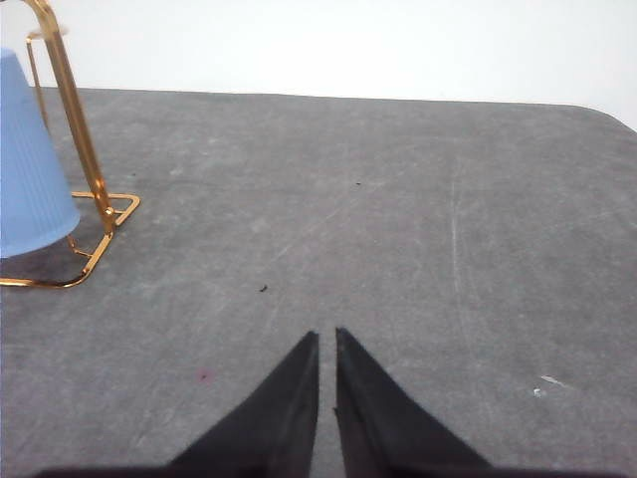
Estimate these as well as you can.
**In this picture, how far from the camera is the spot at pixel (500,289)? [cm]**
32.0 centimeters.

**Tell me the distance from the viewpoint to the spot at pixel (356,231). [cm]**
37.8 centimeters.

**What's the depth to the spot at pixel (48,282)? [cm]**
30.9 centimeters.

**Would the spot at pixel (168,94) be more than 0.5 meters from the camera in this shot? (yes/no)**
Yes.

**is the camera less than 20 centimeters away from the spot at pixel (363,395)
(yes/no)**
Yes.

